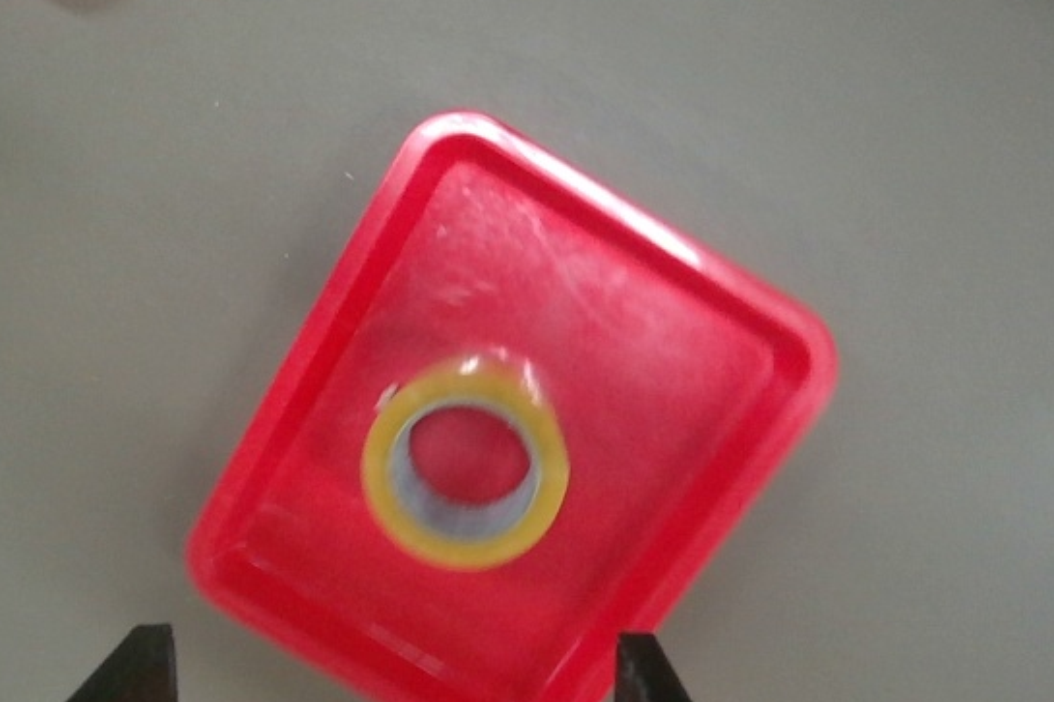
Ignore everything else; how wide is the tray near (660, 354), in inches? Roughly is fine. The tray near (660, 354): about 10 in.
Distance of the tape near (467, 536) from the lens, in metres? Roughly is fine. Roughly 0.42 m.
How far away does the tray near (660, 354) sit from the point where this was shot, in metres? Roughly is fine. It's about 0.43 m away.
